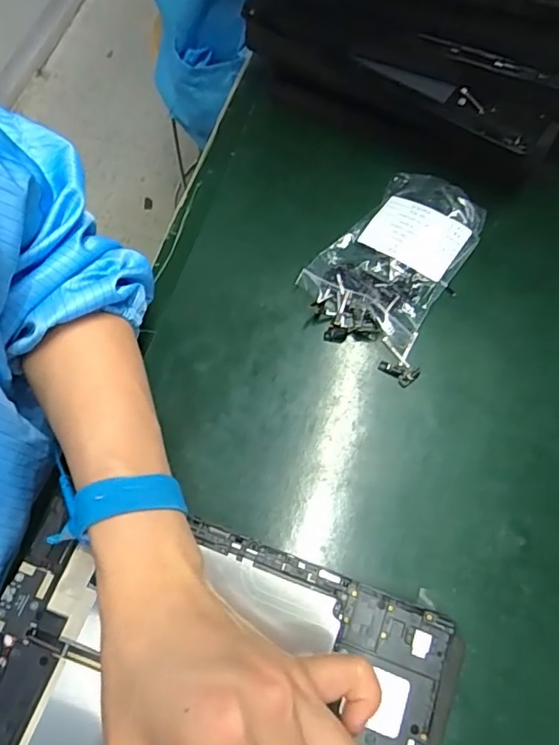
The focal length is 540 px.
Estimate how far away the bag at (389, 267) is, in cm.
40.3
